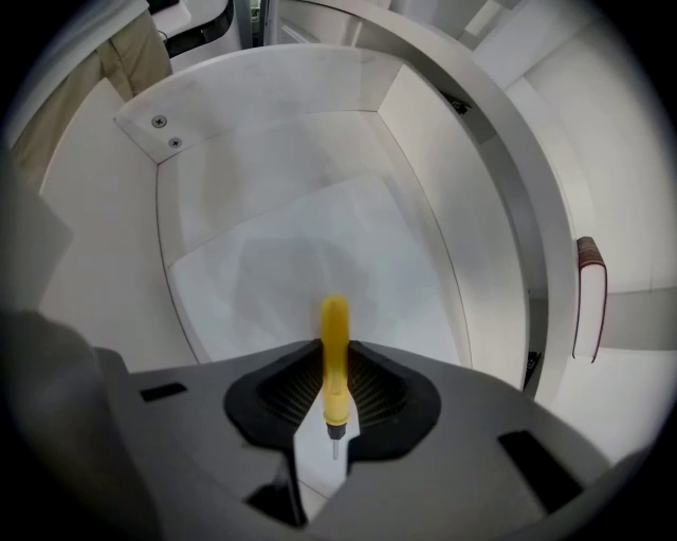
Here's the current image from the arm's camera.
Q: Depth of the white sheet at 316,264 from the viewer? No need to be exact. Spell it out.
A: Five inches.
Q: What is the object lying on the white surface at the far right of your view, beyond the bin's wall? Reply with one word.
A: Book
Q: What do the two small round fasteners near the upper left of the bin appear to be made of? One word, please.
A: Metal
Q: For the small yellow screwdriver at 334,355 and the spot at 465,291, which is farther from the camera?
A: The spot at 465,291.
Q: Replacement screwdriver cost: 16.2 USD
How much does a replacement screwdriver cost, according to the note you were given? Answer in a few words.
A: 16.2 USD
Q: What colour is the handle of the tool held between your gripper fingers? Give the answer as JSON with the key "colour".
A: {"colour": "yellow"}
